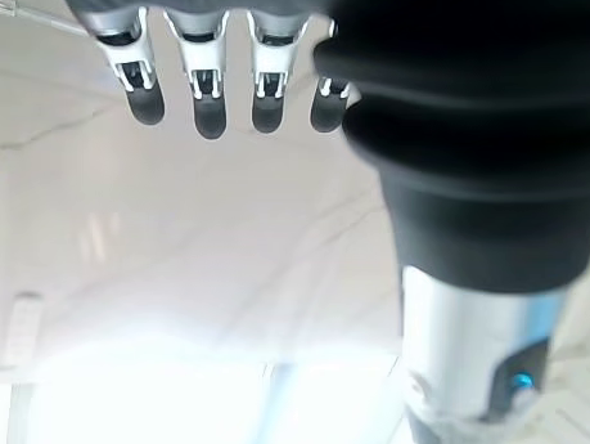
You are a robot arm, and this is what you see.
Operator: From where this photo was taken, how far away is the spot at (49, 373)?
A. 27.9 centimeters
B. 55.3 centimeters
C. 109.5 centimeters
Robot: C
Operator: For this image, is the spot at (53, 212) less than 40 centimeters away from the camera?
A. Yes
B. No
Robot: B
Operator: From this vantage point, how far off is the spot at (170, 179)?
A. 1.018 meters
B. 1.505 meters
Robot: A
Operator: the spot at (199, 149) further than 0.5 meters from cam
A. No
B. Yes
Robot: B
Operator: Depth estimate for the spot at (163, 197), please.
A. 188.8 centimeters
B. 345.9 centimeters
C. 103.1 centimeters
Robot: C
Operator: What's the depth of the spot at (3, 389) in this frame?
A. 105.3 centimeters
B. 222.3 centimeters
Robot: A
